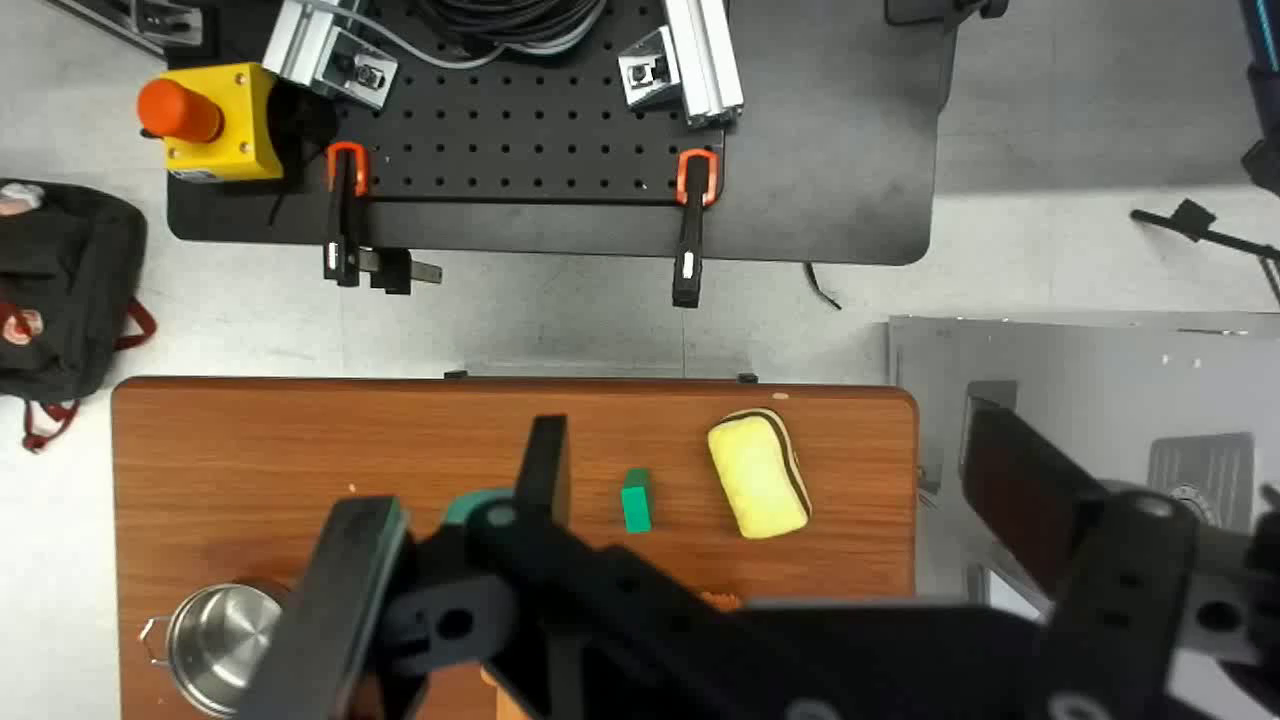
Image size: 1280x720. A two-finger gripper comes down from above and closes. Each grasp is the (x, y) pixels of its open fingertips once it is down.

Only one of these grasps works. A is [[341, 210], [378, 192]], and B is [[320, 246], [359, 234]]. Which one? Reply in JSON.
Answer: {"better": "B", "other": "finger_hits_object"}

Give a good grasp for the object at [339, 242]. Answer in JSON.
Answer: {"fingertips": [[319, 224], [364, 223]]}

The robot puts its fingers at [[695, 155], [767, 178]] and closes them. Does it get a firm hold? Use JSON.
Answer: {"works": false, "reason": "finger_hits_object"}

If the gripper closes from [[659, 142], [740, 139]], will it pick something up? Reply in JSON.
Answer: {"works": false, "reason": "slips"}

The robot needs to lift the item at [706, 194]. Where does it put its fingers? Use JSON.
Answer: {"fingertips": [[668, 222], [716, 230]]}

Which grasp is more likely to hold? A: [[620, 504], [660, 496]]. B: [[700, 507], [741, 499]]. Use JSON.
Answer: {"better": "A", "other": "misses"}

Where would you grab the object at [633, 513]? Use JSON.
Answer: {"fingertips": [[613, 502], [665, 496]]}

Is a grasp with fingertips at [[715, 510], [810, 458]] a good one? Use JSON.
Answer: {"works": true}

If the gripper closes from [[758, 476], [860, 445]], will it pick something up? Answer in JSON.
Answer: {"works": false, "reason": "finger_hits_object"}

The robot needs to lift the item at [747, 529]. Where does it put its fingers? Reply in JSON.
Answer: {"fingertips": [[706, 485], [807, 453]]}

